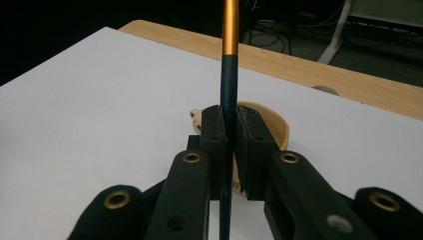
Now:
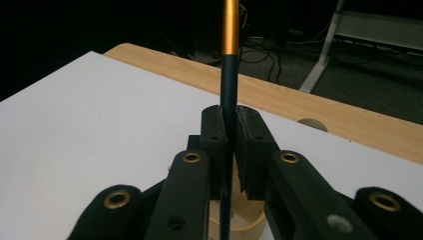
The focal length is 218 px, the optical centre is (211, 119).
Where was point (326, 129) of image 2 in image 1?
[338, 95]
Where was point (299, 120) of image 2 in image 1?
[312, 86]
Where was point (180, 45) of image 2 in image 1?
[189, 28]
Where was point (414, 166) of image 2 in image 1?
out of view
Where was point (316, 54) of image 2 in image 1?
[328, 37]
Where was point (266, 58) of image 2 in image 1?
[276, 41]
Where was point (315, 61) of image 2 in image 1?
[327, 44]
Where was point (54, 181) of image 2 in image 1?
[79, 140]
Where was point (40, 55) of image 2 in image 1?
[54, 35]
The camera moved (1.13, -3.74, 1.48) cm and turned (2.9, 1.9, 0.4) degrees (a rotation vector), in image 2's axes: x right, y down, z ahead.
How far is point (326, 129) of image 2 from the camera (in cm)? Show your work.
In image 1: (338, 95)
Lens distortion: small
Corrected for the turn = (338, 95) rotated by (-2.9, -1.9, -0.4) degrees = (328, 106)
Parallax in y = 106 - 129 = -23 px
Pixels from centre = 106 - 119 = -13 px
Depth = (focal length * move down - pixels from centre * move ahead) / parallax = (218 * (-3.74) - (-13) * 1.48) / (-23) = (-815.32 - (-19.24)) / (-23) = -796.08 / (-23) = 34.6 cm
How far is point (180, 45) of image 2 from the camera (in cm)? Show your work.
In image 1: (189, 28)
Lens distortion: small
Corrected for the turn = (189, 28) rotated by (-2.9, -1.9, -0.4) degrees = (182, 41)
Parallax in y = 41 - 45 = -4 px, too small to triangulate
Depth by eye ≈ 154.5 cm
